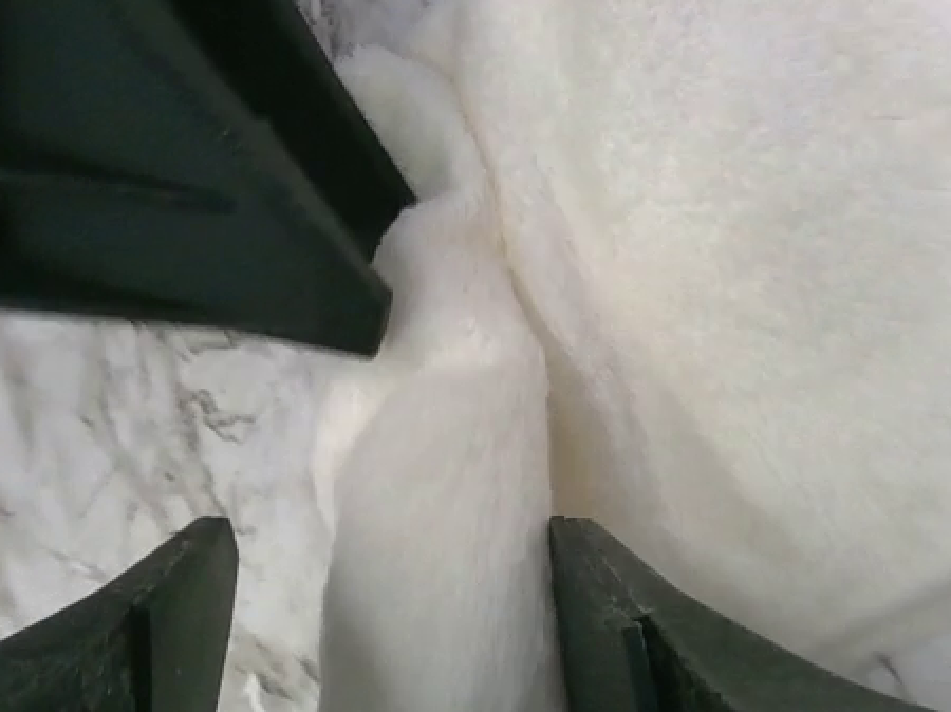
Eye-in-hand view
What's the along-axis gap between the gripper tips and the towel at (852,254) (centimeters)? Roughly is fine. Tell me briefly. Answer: Estimated 4 centimetres.
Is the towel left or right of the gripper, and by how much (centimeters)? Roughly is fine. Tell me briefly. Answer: Approximately 8 centimetres right.
